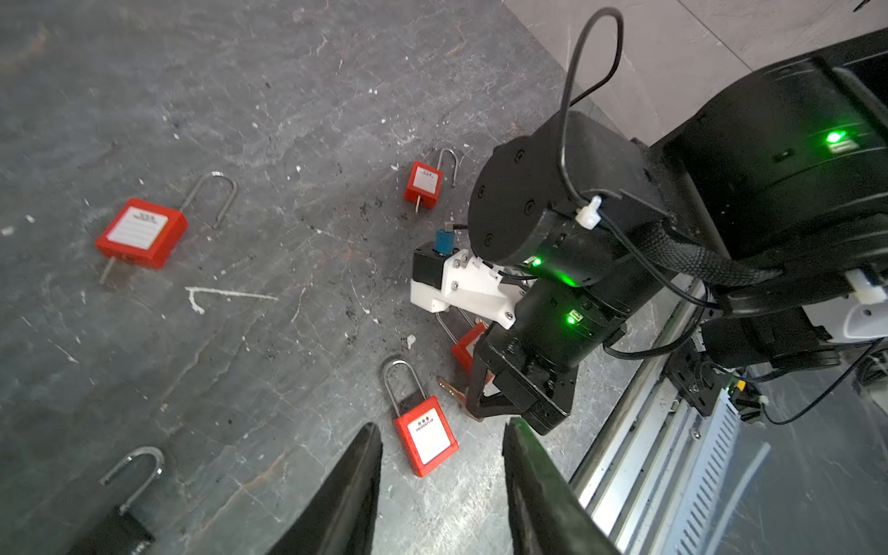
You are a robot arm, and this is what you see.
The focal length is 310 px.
**Can you tell me the distance from the gripper's fingers to the red padlock at (140, 237) in mm? Just the number.**
291

